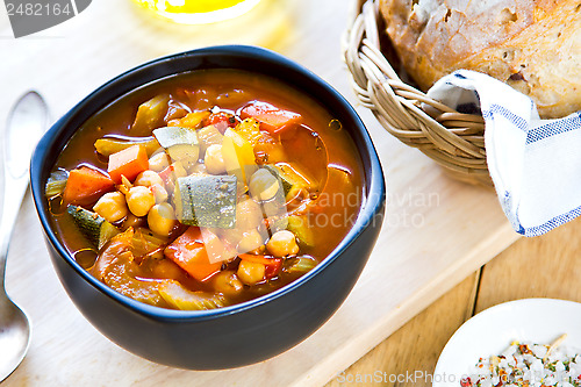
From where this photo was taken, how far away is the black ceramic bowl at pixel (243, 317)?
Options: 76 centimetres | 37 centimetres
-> 37 centimetres
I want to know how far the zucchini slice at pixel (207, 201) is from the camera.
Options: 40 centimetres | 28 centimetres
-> 40 centimetres
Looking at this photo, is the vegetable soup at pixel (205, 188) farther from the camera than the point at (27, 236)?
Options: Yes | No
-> No
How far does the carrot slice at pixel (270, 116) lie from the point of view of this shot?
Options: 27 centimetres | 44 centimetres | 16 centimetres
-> 44 centimetres
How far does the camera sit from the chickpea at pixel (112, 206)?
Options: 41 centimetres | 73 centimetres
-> 41 centimetres
